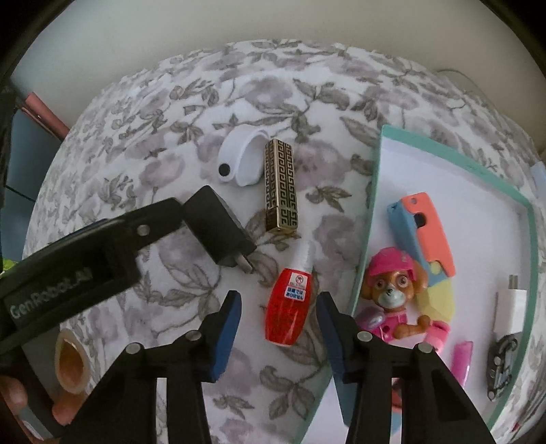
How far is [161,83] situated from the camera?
0.896ft

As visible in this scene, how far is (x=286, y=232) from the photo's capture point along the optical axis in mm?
157

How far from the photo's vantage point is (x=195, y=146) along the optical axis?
203 millimetres

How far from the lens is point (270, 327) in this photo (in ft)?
0.437

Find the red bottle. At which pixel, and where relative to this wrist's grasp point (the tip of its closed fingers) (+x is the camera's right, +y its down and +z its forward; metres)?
(289, 307), offset (0.007, 0.008, 0.004)

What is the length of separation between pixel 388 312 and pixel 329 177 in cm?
11.8

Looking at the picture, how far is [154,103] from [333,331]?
0.396m

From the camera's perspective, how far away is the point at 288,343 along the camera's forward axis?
0.129m

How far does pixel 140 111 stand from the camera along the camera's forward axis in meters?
0.257

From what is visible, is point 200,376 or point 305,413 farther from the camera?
point 305,413

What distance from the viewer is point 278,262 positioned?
161 millimetres

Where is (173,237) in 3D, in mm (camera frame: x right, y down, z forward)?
(-97, -3, 181)

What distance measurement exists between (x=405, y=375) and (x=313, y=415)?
8.2 centimetres

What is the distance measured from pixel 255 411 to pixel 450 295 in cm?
18.3

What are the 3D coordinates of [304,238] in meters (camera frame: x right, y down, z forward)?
(0.022, -0.001, 0.163)

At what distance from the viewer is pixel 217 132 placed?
0.202 meters

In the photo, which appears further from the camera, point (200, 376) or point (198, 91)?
point (198, 91)

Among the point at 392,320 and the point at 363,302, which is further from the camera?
the point at 363,302
